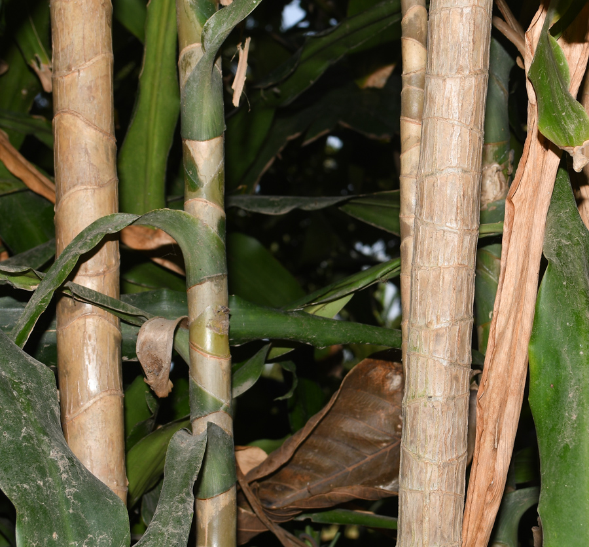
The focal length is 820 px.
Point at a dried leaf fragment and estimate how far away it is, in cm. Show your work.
Pixel: (336, 450)
Edges: (240, 542), (402, 384)
Span in the image = √((402 - 240)² + (542 - 384)²) = 226 px
Real span ≈ 14.9 cm
Depth = focal length · real span / span in the image = 820 · 14.9 / 226 = 54.1 cm
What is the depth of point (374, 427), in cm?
53.9
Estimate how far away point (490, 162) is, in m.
0.519
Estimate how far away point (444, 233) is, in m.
0.380
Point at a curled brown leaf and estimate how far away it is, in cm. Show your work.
Pixel: (157, 352)
Edges: (158, 317), (158, 396)
Span in the image = 396 - 317 = 79 px
Real span ≈ 4.1 cm
Depth = focal length · real span / span in the image = 820 · 4.1 / 79 = 42.6 cm
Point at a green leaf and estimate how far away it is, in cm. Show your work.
Pixel: (96, 230)
Edges: (17, 321), (214, 230)
Span in the image = √((214 - 17)² + (321 - 230)²) = 217 px
Real span ≈ 11.1 cm
Depth = focal length · real span / span in the image = 820 · 11.1 / 217 = 41.9 cm
